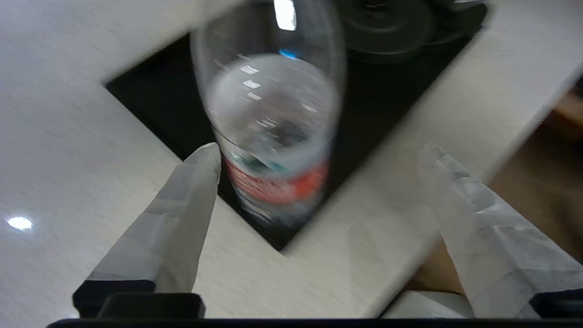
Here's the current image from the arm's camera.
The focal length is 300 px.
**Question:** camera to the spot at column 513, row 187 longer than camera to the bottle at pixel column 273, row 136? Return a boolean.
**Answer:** true

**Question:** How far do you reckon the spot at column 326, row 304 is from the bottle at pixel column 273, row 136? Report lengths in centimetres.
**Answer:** Approximately 15.3 cm.

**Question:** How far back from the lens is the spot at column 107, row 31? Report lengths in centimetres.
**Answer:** About 39.9 cm.

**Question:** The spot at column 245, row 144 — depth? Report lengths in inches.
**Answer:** Looks like 6.2 in.

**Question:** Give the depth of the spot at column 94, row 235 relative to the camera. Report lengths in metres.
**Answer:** Close to 0.265 m.

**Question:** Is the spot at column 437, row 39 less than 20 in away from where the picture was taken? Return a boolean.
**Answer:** true

